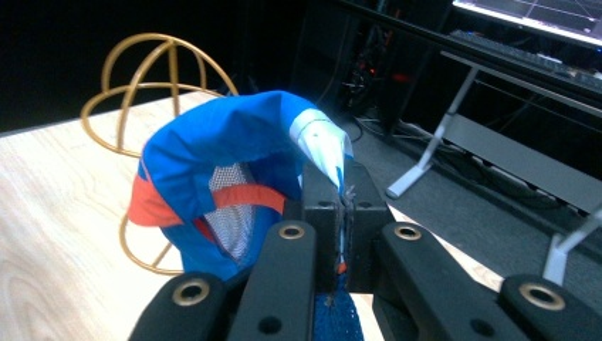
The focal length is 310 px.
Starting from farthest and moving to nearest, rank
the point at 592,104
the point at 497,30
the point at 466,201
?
the point at 466,201 > the point at 497,30 > the point at 592,104

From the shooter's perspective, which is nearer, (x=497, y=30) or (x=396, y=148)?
(x=497, y=30)

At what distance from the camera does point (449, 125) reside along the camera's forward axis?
1637mm

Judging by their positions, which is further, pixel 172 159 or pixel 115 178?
pixel 115 178

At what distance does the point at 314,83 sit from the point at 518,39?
35.86 inches

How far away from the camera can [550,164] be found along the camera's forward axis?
1.410 m

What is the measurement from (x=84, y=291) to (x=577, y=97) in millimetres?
1167

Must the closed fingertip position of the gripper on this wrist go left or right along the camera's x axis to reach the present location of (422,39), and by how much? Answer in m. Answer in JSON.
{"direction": "right", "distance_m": 0.391}

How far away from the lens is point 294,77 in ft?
5.441

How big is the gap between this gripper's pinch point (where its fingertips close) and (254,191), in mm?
64

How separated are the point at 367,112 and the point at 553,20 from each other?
1169 mm

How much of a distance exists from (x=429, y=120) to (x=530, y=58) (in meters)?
0.743

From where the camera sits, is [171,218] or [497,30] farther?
[497,30]

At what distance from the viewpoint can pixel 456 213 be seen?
1.584 m

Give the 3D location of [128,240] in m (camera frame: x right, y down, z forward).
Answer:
(-0.222, 0.091, 0.397)

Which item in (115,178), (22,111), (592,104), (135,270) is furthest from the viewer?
(22,111)

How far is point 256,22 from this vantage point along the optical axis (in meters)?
1.523

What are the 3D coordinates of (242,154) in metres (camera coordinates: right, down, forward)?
(-0.028, -0.008, 0.150)

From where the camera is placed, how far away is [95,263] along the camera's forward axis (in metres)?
0.365

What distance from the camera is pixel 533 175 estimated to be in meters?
1.473

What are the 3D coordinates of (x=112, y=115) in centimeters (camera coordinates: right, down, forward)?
(-37.0, -10.7, 60.4)

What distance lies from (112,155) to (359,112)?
1832mm

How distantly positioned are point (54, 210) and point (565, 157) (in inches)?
79.64

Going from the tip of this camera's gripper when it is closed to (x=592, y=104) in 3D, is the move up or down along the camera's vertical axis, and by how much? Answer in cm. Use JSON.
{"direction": "up", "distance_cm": 18.4}

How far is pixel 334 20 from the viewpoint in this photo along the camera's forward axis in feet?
4.535

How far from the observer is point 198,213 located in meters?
0.164

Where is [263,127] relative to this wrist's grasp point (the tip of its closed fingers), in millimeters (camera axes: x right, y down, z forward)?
(-25, -25, 22)
